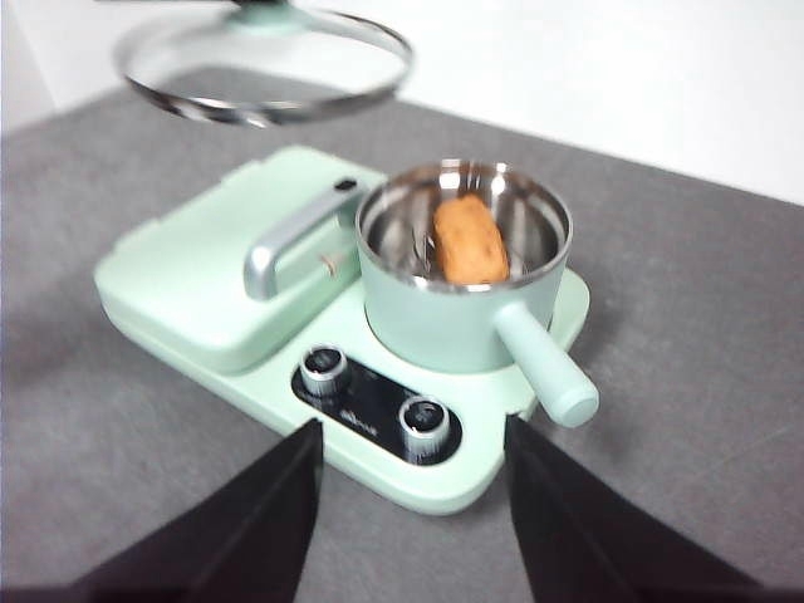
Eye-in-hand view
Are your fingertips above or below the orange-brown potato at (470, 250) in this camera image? Below.
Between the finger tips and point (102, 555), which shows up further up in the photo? The finger tips.
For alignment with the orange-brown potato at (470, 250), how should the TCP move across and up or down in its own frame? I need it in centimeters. Right 4 centimeters / down 4 centimeters.
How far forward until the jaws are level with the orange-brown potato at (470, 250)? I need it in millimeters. 277 millimeters.
